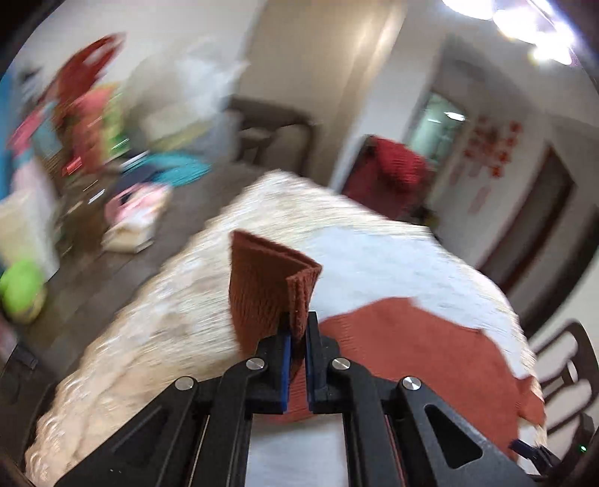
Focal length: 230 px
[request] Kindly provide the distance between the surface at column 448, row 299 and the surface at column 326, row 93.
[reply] about 909 mm
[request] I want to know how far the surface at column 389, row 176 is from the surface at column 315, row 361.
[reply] about 984 mm
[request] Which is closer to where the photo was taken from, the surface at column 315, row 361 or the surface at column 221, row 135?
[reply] the surface at column 315, row 361
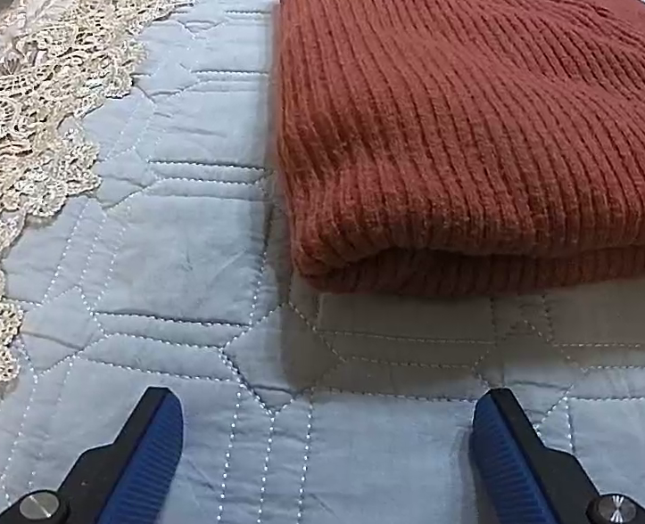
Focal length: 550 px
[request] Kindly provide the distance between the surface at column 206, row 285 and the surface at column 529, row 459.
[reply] about 93 mm
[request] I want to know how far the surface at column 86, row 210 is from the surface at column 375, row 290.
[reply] about 95 mm
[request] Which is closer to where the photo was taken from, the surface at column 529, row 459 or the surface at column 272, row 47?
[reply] the surface at column 529, row 459
